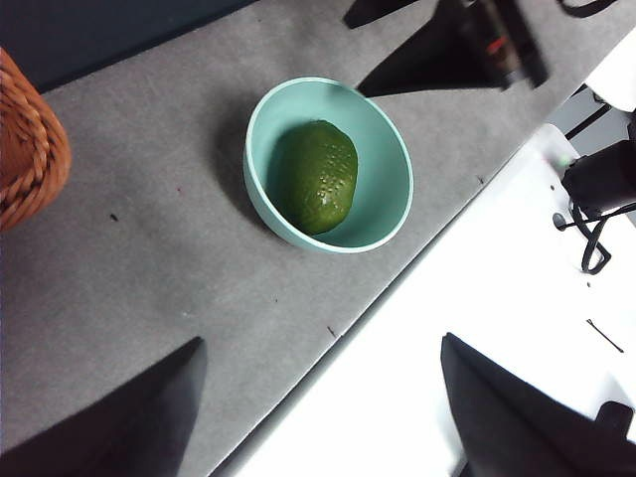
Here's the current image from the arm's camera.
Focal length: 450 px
**Question:** Quick check: fingertips to the woven basket at (34, 141), along the approach axis, how far (centimeters)?
**Answer:** 10.4 cm

**Question:** If I wanted my jaws lined up with the woven basket at (34, 141), how far would I slide sideways (centimeters)?
**Answer:** left 13.4 cm

**Question:** on the wrist cam picture how far up or down is the woven basket at (34, 141) from where the fingers aim
Give it in centimeters.
**Answer:** up 4.0 cm

